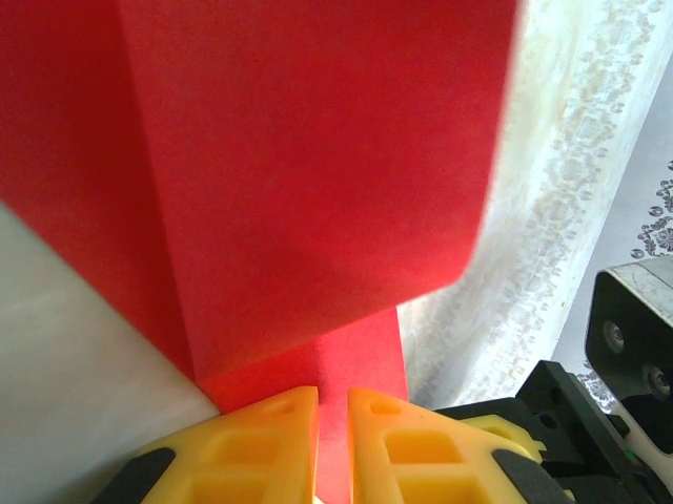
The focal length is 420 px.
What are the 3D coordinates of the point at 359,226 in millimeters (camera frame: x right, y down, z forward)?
(5, -5, 77)

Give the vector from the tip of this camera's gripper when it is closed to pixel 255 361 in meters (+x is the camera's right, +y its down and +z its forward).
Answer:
(-0.014, -0.015, -0.020)

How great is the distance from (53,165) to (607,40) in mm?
253

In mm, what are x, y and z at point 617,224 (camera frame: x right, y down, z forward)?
(390, -43, 554)

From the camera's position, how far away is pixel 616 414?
5.32 inches

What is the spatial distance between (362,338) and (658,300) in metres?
0.077

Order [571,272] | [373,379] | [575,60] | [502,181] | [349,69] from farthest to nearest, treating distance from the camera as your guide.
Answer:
1. [571,272]
2. [575,60]
3. [502,181]
4. [373,379]
5. [349,69]

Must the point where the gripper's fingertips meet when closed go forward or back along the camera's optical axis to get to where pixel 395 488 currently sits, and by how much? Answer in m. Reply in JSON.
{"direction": "back", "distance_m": 0.039}

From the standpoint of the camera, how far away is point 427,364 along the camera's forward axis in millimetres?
159

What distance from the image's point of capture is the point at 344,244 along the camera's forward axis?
76 mm

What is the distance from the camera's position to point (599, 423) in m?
0.131

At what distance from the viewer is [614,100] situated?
277 mm

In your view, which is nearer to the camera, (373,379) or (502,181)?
(373,379)

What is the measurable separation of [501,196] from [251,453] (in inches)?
5.17

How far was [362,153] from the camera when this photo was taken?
2.81 inches

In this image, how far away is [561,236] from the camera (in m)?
0.292

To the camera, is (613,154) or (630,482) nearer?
(630,482)

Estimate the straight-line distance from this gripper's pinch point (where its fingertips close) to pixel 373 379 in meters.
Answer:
0.014

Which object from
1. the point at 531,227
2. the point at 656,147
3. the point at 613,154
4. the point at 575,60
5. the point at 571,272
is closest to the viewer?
the point at 575,60

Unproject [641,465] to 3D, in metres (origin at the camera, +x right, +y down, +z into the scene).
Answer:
(0.093, 0.063, 0.123)

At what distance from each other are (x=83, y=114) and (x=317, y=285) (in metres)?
0.045

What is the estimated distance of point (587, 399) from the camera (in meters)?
0.140

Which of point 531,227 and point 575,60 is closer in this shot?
point 575,60

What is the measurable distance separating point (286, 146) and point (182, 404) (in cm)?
4.6

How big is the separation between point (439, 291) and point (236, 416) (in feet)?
0.289

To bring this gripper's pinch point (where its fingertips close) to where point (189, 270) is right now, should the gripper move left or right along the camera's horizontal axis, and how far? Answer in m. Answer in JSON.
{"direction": "left", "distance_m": 0.020}

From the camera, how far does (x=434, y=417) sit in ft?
0.245
